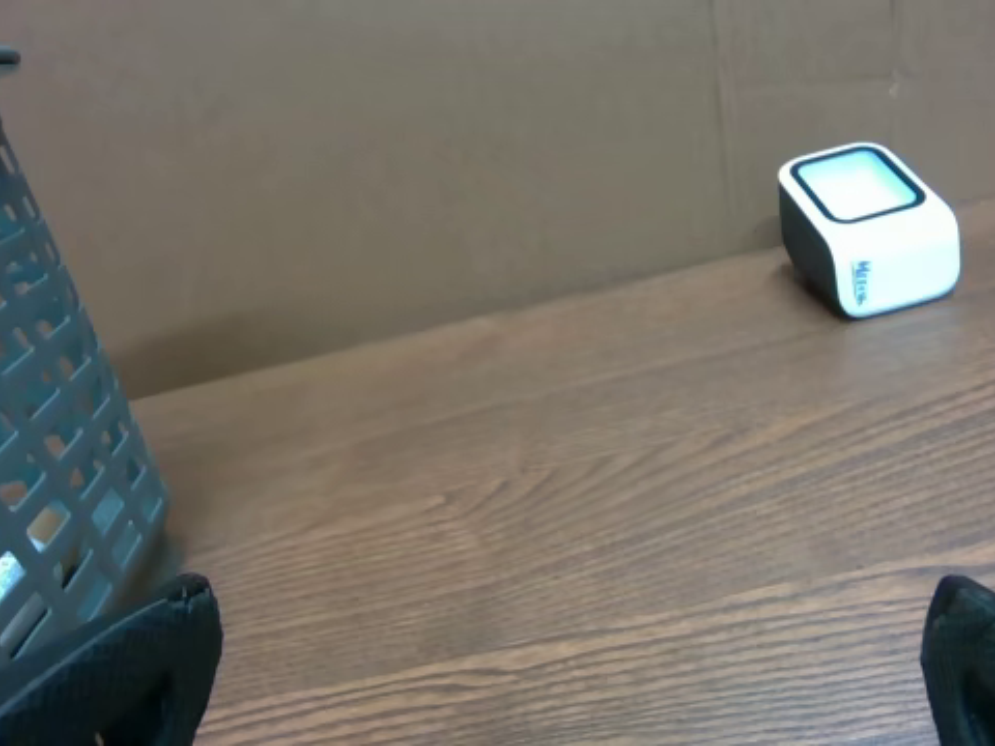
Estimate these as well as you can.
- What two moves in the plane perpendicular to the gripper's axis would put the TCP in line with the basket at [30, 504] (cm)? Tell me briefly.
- Go 22.7cm to the left and 10.3cm down.
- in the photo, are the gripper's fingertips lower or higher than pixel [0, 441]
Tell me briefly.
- In the photo, the gripper's fingertips appear lower than pixel [0, 441].
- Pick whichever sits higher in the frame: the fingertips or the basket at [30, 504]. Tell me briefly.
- The basket at [30, 504] is higher in the frame.
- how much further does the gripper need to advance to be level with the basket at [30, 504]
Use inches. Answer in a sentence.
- The approach depth from the fingertips to the basket at [30, 504] is about 6.3in.
